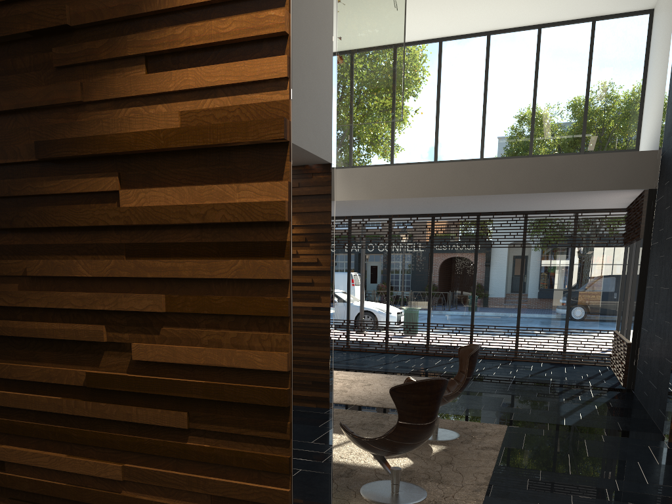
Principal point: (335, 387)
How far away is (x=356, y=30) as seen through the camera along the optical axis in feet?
8.06

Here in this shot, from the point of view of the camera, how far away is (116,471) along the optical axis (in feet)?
5.65

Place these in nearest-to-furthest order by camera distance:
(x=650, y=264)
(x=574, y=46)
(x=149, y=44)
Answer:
(x=149, y=44) < (x=650, y=264) < (x=574, y=46)

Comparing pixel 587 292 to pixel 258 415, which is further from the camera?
pixel 587 292

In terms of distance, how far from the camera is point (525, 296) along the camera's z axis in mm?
10762

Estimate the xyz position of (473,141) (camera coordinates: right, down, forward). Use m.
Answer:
(2.58, -4.62, 10.61)

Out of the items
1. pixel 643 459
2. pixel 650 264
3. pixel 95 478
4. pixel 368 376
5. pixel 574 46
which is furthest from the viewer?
pixel 574 46

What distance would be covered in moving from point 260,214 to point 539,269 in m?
10.2

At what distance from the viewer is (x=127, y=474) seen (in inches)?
67.7

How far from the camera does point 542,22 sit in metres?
9.82

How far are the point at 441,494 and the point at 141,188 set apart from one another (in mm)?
3185

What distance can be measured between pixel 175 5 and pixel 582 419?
6.15 meters

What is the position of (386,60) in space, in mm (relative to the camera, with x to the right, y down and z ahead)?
(216, -1407, 2432)

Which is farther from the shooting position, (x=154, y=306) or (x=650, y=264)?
(x=650, y=264)

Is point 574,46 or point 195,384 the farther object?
point 574,46

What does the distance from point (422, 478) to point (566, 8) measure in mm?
9012

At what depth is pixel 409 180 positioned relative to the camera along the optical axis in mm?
8891

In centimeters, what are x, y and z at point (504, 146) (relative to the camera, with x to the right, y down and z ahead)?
(310, -446, 1044)

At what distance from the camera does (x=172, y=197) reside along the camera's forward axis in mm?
1502

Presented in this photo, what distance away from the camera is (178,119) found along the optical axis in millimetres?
1458

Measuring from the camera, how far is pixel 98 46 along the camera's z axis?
1.49m

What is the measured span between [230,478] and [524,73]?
11.0 meters

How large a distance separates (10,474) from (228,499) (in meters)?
0.83
